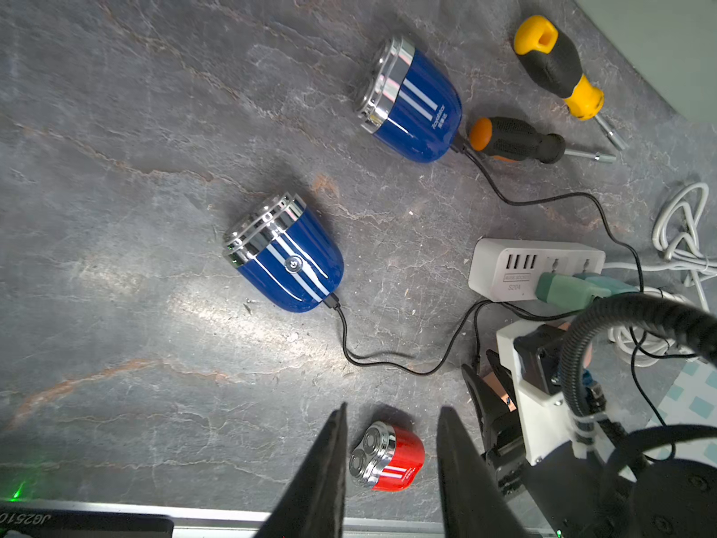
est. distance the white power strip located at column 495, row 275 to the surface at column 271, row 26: 23.1 centimeters.
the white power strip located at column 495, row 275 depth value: 25.3 centimeters.
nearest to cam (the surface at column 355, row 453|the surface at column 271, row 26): The surface at column 271, row 26.
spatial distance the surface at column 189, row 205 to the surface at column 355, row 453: 23.9 centimeters.
